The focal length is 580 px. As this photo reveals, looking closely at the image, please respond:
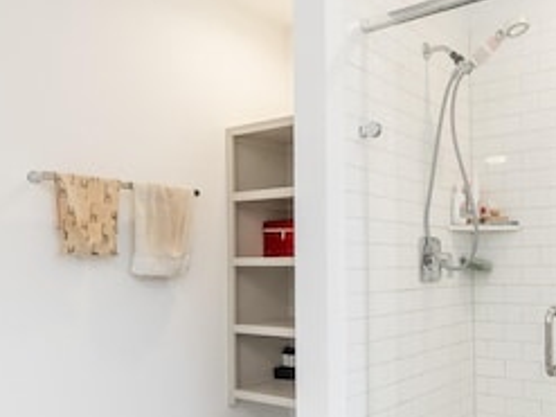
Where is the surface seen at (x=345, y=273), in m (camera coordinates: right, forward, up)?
(0.22, 1.78, -0.21)

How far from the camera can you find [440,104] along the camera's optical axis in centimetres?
217

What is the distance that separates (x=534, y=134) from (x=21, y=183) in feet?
6.28

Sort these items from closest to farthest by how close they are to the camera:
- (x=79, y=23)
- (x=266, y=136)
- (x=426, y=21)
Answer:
(x=426, y=21), (x=79, y=23), (x=266, y=136)

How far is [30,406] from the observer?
2.23 meters

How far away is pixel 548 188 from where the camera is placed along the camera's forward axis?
2135 millimetres

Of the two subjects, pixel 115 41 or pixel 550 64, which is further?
pixel 115 41

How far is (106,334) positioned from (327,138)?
128cm

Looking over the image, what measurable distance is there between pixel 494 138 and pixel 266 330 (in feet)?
4.31

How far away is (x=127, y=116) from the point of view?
2.60m

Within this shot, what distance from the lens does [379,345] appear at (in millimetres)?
1874

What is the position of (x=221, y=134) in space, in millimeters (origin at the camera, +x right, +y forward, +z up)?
(-235, 2938, 343)

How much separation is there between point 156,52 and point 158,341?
4.09ft

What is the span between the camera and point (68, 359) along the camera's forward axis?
2340 millimetres

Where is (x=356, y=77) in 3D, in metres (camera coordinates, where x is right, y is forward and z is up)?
(0.27, 1.90, 0.41)

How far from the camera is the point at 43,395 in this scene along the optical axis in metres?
2.26

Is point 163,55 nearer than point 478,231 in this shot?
No

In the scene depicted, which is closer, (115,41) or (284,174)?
(115,41)

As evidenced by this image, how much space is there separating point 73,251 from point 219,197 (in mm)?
793

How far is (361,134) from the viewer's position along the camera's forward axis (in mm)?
1892

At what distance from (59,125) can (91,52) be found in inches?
12.9

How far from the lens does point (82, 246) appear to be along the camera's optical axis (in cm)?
231

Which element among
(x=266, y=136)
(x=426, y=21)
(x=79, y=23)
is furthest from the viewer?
(x=266, y=136)
